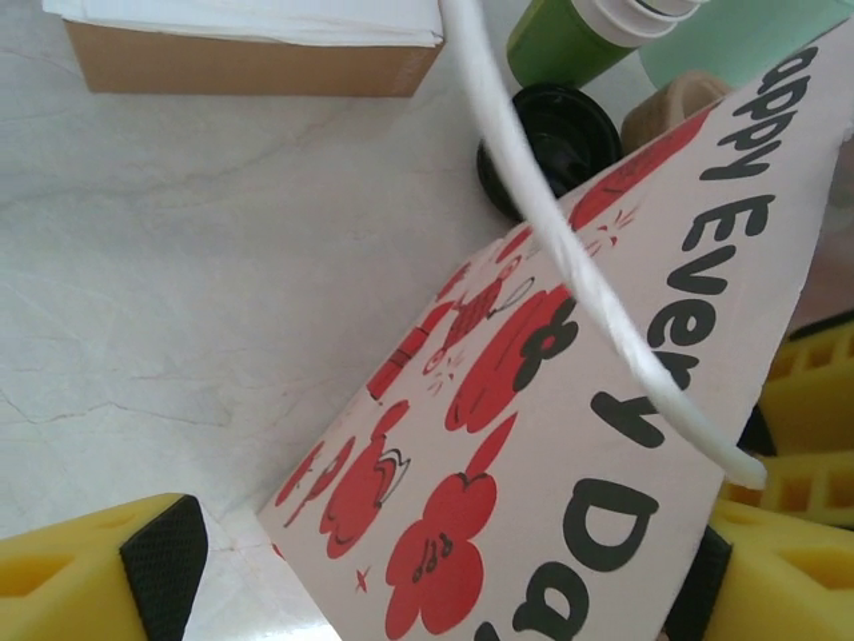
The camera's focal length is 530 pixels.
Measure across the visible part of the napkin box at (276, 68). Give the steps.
Real size ≈ 19.9 cm
Endpoints: (77, 56), (422, 78)
Apparent size = √((422 − 77)² + (78 − 56)²) = 346 px
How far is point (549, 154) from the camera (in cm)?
35.8
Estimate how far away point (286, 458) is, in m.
0.304
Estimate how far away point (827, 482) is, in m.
0.113
